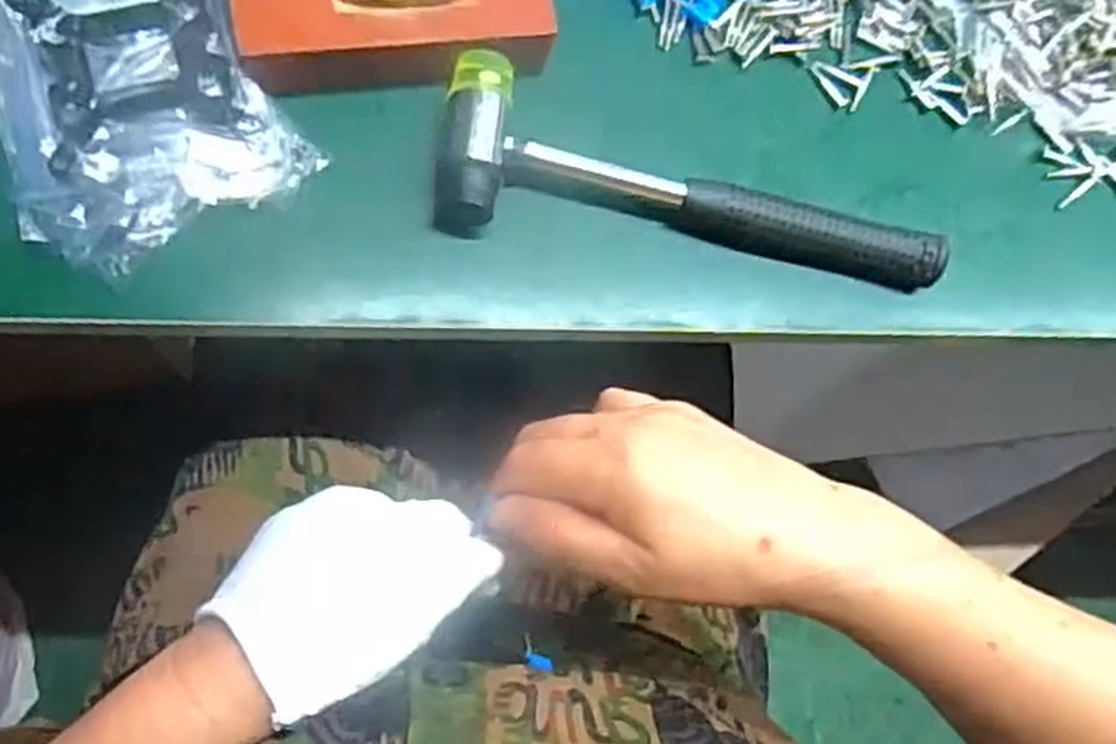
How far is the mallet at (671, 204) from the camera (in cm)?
40.4
